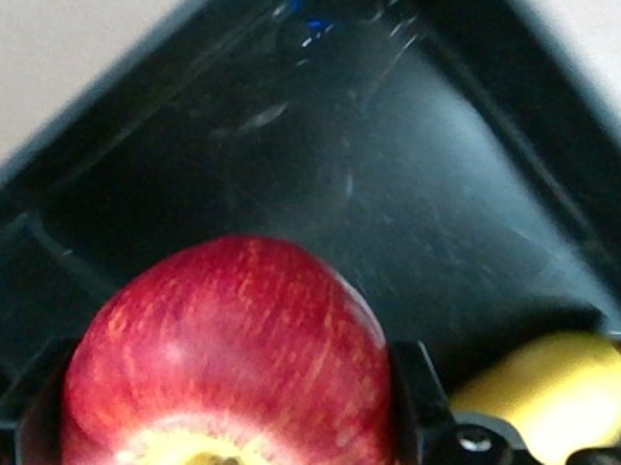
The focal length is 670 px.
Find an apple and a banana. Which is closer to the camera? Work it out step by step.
Apple: at (226, 414), depth ≈ 12.5 cm
Banana: at (570, 388), depth ≈ 22.9 cm
Depths: 12.5 < 22.9
Closer: apple
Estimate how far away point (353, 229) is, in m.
0.257
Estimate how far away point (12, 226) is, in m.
0.264
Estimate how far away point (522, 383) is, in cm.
23.8
